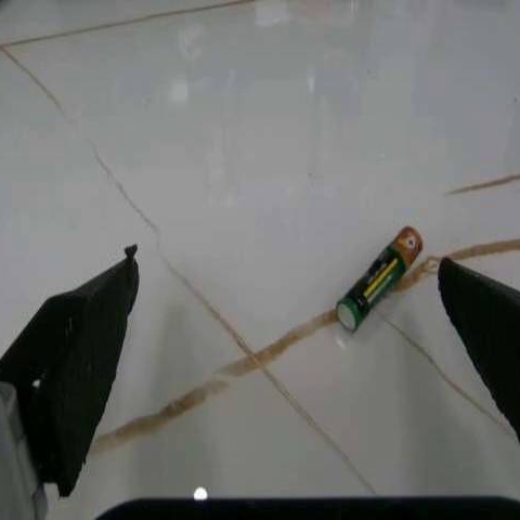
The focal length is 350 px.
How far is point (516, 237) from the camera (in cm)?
14.2
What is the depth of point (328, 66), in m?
0.226
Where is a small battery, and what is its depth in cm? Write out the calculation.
Pixel: (398, 257)
Endpoints: (341, 323), (418, 233)
Apparent span = sqrt((418 - 341)^2 + (323 - 233)^2) = 118 px
Real span ≈ 4.2 cm
Distance = focal length * real span / apparent span = 350 * 4.2 / 118 = 12.5 cm
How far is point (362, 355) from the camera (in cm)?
11.7
